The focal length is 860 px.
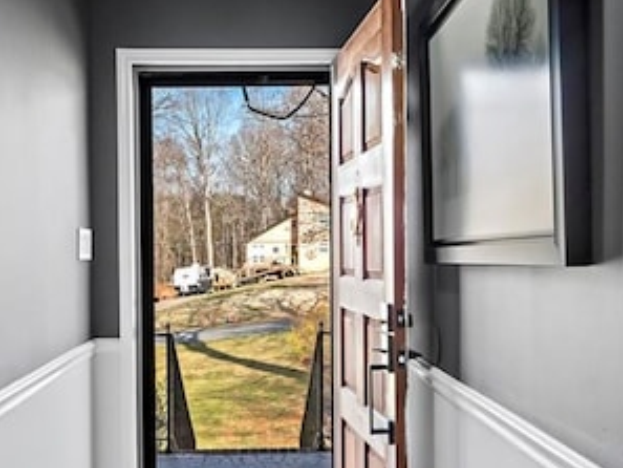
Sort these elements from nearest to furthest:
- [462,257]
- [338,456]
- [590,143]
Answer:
[590,143], [462,257], [338,456]

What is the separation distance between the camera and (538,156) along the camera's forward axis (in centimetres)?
175

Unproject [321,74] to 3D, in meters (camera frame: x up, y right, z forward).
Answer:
(0.72, 0.04, 3.96)

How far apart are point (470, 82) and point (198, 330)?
2.11 metres

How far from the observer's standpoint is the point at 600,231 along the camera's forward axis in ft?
5.11

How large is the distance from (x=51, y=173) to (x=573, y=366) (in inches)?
76.2

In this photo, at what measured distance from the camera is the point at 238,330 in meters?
3.96

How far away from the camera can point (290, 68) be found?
3867mm

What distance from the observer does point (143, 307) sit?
3.90 m

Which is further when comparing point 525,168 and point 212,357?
point 212,357

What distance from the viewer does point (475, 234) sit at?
2200 millimetres

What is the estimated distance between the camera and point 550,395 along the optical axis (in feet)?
5.89

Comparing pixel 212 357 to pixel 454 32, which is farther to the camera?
pixel 212 357

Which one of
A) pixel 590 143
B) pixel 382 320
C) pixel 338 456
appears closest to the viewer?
pixel 590 143

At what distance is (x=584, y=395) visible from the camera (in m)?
1.62

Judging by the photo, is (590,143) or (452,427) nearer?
(590,143)

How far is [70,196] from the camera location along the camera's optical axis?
10.6 feet

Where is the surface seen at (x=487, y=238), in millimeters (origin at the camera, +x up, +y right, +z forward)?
(-11, 412, 2082)

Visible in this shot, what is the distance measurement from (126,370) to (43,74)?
1419 millimetres

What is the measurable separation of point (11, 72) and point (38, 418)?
3.58 ft

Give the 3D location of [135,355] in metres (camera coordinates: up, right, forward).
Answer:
(-0.54, -0.78, 3.74)

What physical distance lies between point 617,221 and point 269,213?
258cm

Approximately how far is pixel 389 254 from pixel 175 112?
5.35 ft
